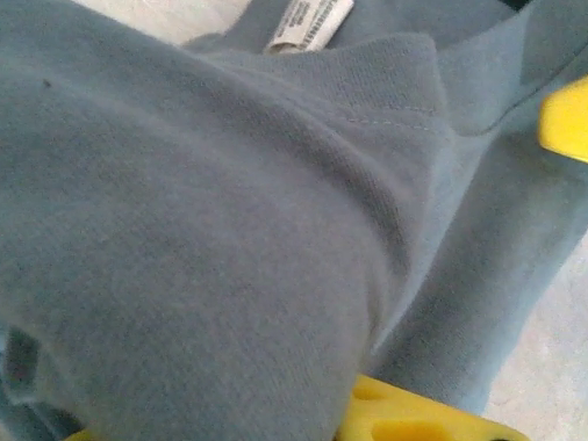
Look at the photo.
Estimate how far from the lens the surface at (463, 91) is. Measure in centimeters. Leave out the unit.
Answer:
13.5
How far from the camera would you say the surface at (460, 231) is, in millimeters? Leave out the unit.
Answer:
138
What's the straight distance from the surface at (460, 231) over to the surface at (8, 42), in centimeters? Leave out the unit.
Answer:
12.2
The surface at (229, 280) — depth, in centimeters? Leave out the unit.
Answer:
6.0
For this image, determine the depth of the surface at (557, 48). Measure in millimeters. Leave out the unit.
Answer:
163
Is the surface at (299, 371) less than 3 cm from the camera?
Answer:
no
